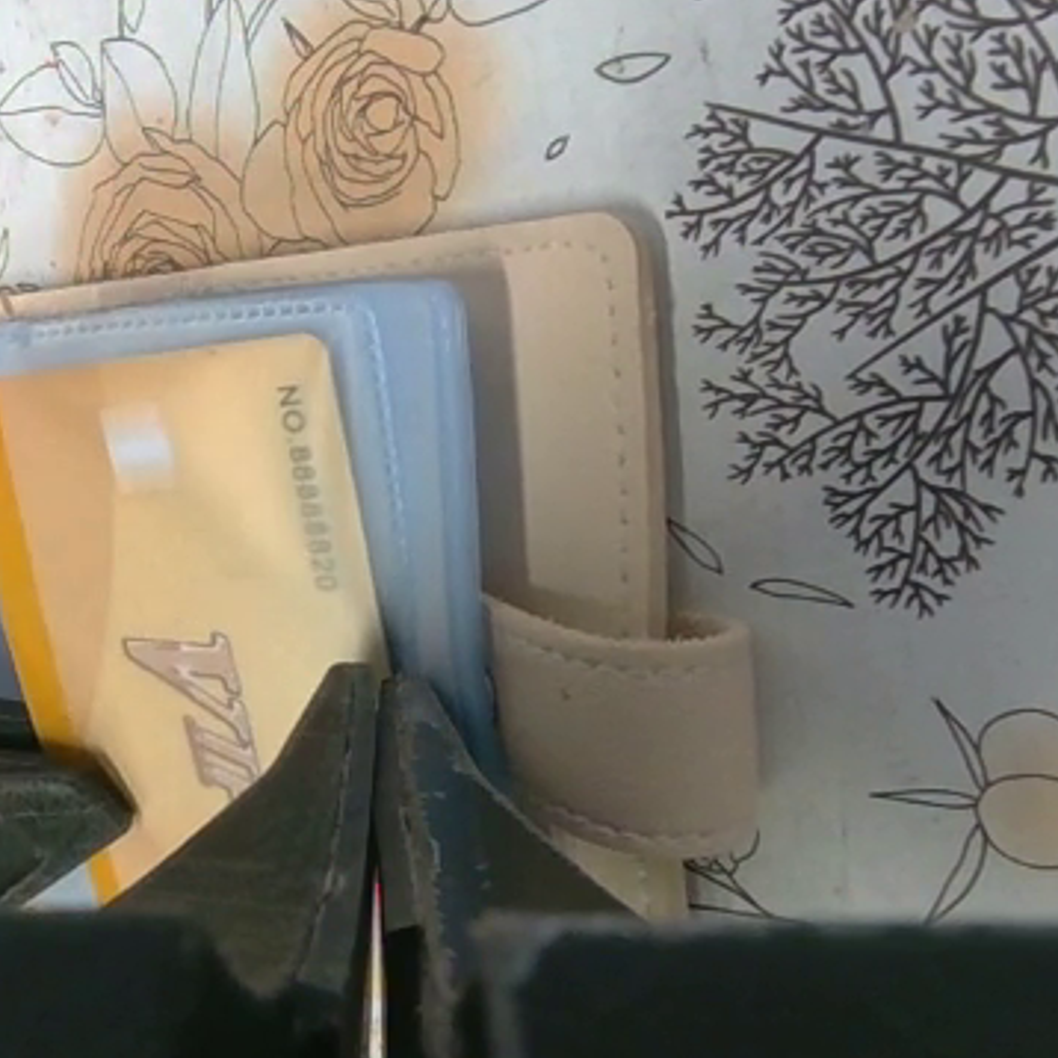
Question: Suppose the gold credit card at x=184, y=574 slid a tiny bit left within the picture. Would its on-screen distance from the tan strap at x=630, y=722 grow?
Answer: yes

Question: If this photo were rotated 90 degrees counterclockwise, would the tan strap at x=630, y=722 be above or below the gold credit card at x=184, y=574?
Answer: above

